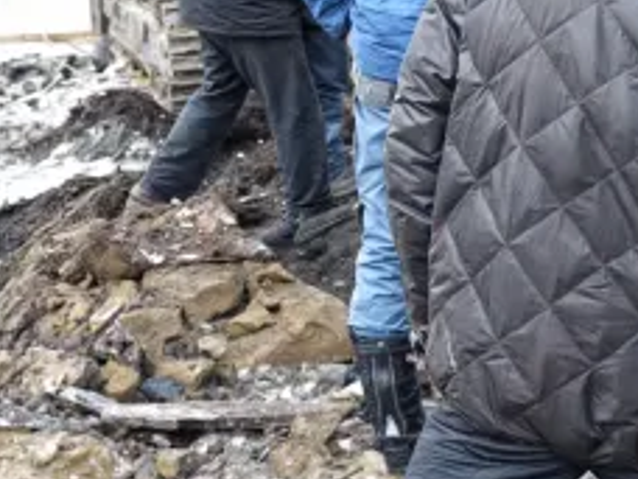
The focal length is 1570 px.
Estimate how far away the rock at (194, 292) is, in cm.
551.8
